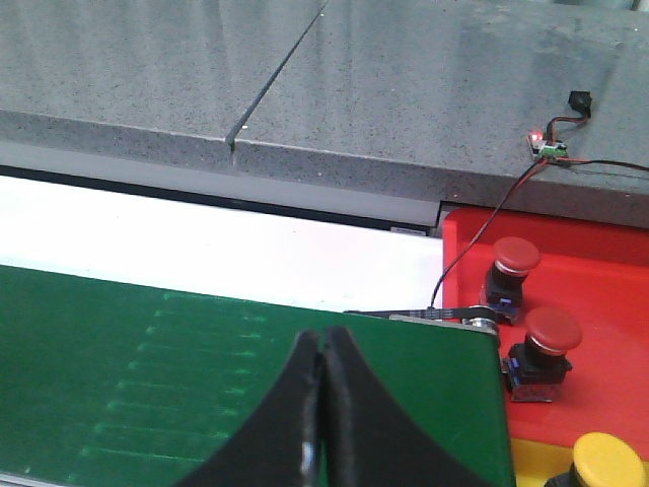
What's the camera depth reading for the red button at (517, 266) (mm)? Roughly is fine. 405 mm or so.
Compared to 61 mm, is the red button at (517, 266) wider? nope
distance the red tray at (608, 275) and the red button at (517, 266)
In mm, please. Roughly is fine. Somewhere around 163 mm.
